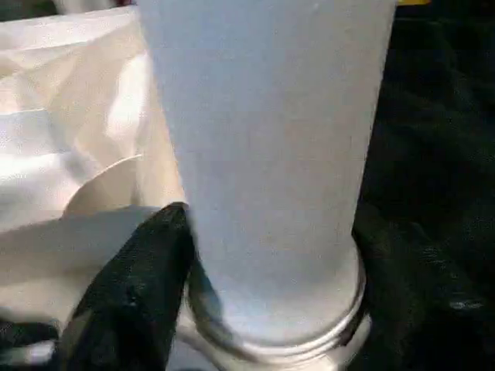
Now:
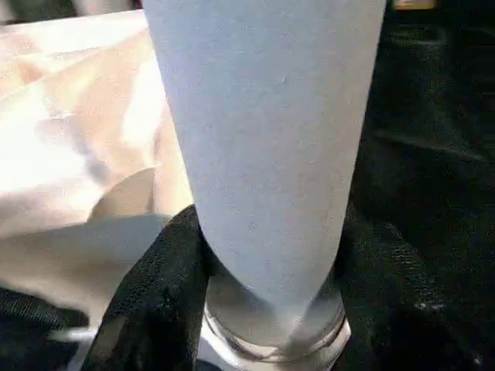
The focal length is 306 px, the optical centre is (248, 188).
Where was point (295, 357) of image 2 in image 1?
out of view
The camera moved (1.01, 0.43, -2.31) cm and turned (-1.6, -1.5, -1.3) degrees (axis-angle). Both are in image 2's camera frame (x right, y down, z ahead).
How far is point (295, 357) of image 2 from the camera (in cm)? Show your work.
Same point in image 1: out of view, so can't triangulate
Depth by eye ≈ 8.6 cm
